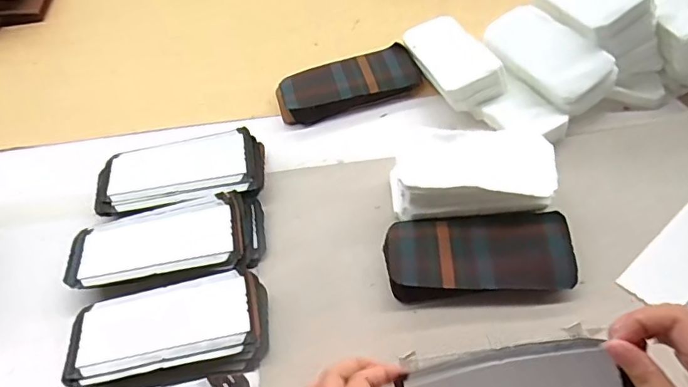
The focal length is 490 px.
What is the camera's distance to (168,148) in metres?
0.556

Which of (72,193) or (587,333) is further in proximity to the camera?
(72,193)

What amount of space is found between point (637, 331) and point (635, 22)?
35.7 centimetres

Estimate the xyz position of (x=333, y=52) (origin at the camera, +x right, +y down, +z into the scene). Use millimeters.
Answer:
(-15, -197, 686)

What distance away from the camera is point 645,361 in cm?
31.6

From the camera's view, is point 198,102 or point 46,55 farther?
point 46,55

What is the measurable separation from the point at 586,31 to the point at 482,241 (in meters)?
0.268

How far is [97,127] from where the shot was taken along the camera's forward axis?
65.6 centimetres

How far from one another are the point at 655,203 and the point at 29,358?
63.2 cm

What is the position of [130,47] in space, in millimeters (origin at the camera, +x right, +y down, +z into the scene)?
(-323, -221, 744)

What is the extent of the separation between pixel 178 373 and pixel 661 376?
358 millimetres

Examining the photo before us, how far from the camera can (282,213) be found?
1.746 ft

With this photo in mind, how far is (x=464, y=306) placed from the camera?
446mm

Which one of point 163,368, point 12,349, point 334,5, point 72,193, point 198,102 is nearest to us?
point 163,368

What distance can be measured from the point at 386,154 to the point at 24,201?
1.420 ft

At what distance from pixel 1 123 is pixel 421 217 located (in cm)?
57.9

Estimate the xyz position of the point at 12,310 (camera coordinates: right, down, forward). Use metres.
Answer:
(-0.337, 0.119, 0.500)

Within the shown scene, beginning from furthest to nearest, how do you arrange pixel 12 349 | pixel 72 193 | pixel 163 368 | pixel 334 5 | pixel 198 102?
pixel 334 5 > pixel 198 102 > pixel 72 193 > pixel 12 349 > pixel 163 368

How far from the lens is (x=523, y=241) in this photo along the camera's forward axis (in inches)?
18.00

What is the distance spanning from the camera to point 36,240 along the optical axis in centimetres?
55.3

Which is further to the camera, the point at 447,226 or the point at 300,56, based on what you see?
the point at 300,56

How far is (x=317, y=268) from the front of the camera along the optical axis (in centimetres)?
49.0

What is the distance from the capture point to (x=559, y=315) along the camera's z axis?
434 mm
